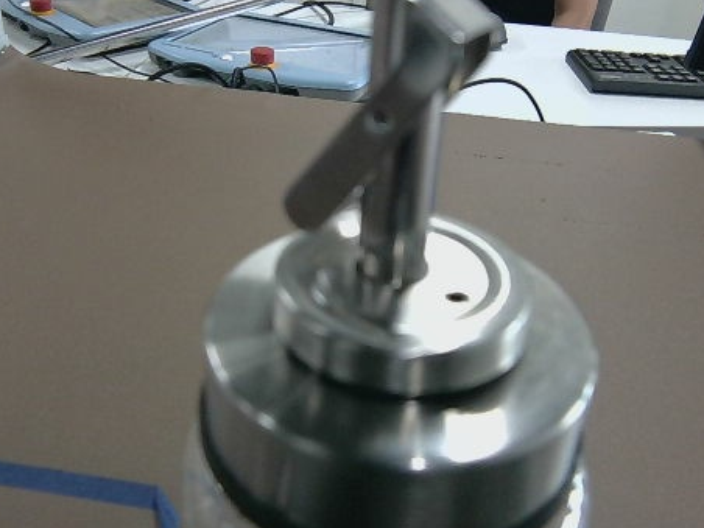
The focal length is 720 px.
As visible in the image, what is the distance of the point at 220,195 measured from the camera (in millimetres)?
454

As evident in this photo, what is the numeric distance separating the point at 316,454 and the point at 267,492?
0.055ft

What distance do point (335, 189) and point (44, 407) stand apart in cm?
20.8

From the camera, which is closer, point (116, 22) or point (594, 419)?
point (594, 419)

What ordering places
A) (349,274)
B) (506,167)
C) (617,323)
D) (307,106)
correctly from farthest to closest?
(307,106)
(506,167)
(617,323)
(349,274)

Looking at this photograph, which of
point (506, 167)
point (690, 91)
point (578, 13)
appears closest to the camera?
point (506, 167)

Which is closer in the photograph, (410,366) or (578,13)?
(410,366)

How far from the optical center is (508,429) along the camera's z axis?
0.14m

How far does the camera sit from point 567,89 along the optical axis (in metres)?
0.95

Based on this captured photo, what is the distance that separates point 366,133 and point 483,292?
0.04 meters

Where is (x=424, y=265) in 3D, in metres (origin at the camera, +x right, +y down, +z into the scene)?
(0.016, 0.000, 0.160)

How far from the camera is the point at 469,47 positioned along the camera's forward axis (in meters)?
0.13

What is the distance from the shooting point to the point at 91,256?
0.39 m

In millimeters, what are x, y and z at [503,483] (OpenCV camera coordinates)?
(29, 42, 141)

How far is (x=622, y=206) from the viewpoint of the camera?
1.551 ft

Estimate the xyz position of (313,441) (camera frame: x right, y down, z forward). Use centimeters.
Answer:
(-0.7, 3.4, 14.0)

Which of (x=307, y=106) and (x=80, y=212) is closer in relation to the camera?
(x=80, y=212)

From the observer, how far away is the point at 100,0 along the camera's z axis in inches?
41.89

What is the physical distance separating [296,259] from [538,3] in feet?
4.67

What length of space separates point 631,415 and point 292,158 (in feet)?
0.93

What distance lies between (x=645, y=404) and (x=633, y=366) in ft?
0.08

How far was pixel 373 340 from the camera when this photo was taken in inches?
5.58

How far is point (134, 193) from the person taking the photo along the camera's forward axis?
44.7cm
